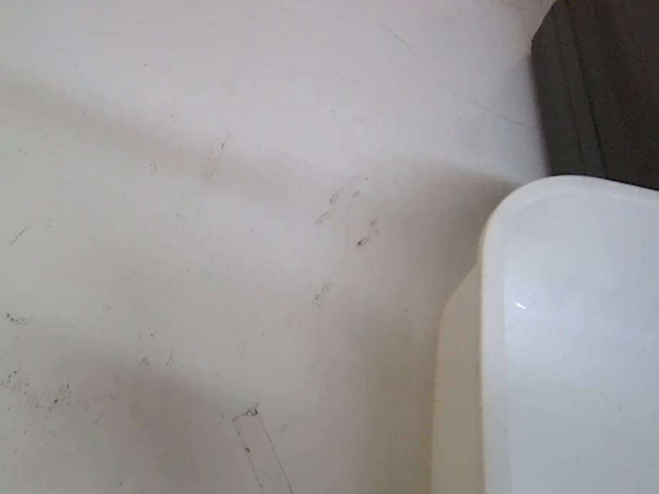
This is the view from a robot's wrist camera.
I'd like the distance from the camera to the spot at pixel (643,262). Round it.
0.26 m

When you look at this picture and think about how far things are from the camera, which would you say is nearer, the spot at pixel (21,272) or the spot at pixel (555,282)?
The spot at pixel (21,272)

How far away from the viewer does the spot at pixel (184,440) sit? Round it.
0.20 m

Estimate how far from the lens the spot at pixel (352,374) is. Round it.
0.24 m

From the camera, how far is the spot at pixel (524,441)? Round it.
0.25 m

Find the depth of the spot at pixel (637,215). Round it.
0.25 m

